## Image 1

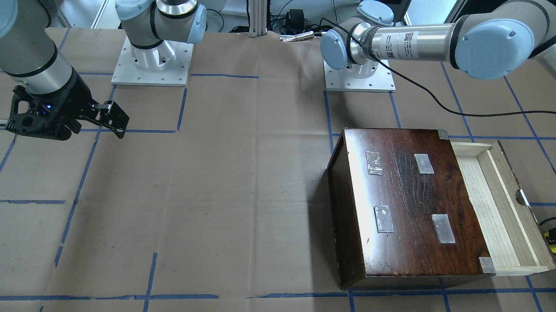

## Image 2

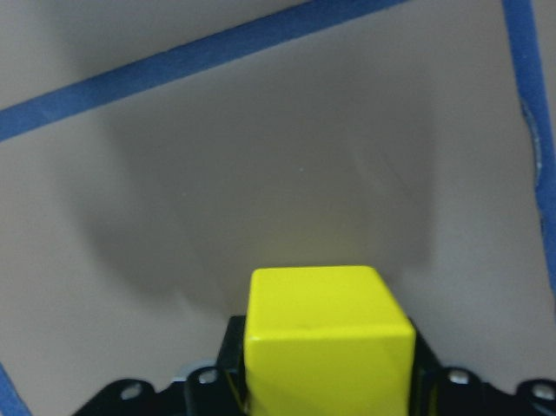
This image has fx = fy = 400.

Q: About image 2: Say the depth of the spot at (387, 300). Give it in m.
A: 0.134 m.
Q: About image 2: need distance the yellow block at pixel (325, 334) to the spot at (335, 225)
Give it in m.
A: 0.053 m.
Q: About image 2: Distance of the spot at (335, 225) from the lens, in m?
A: 0.158 m.
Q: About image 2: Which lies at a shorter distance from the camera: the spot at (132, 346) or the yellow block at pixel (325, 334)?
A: The yellow block at pixel (325, 334).
